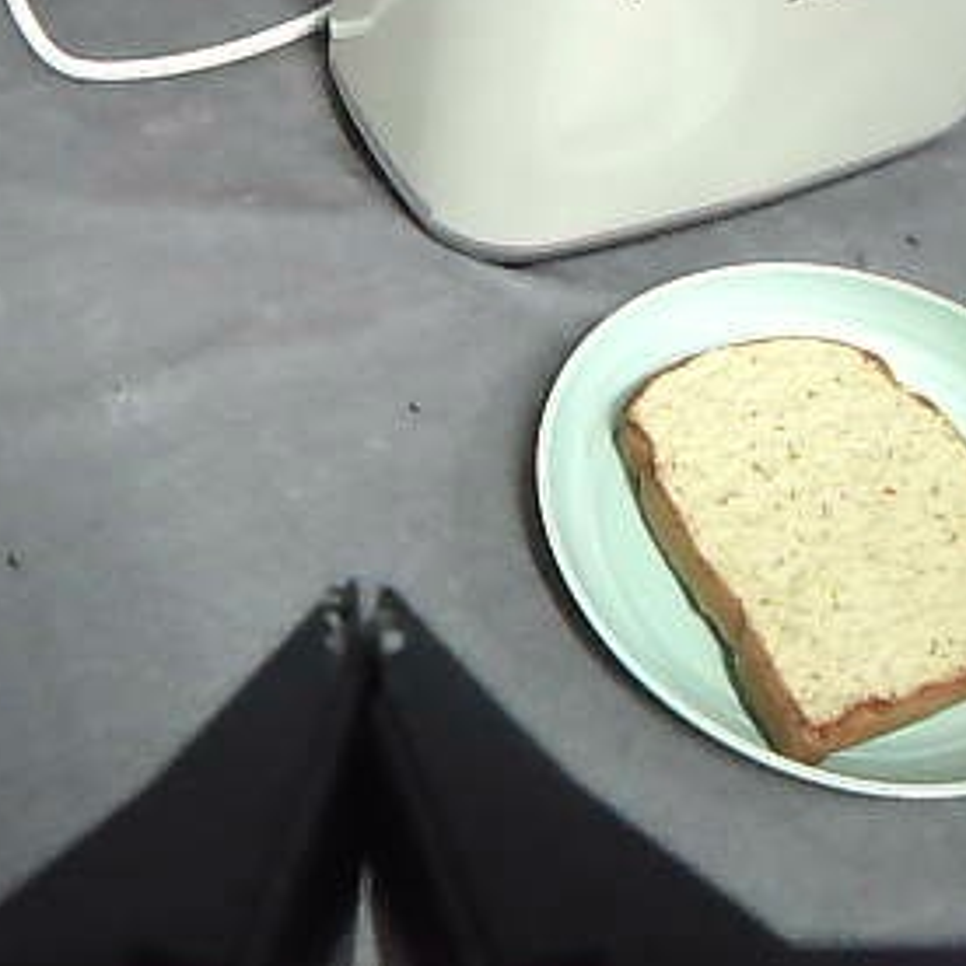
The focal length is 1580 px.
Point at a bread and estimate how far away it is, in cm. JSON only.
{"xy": [869, 579], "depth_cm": 49.6}
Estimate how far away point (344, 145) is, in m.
0.639
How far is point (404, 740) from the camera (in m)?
0.102
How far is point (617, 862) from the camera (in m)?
0.086
